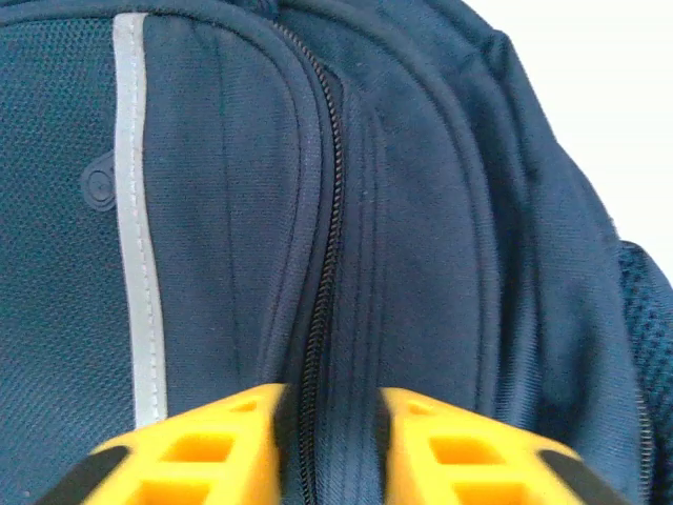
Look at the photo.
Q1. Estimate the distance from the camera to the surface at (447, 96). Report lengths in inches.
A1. Roughly 4.7 inches.

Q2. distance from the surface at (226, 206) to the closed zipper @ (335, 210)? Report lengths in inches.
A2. Roughly 1.3 inches.

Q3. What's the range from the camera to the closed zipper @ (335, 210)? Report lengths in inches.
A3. Roughly 4.4 inches.

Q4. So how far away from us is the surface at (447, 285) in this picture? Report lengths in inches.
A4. Roughly 4.6 inches.

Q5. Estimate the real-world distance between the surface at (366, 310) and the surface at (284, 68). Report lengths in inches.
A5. Roughly 2.8 inches.

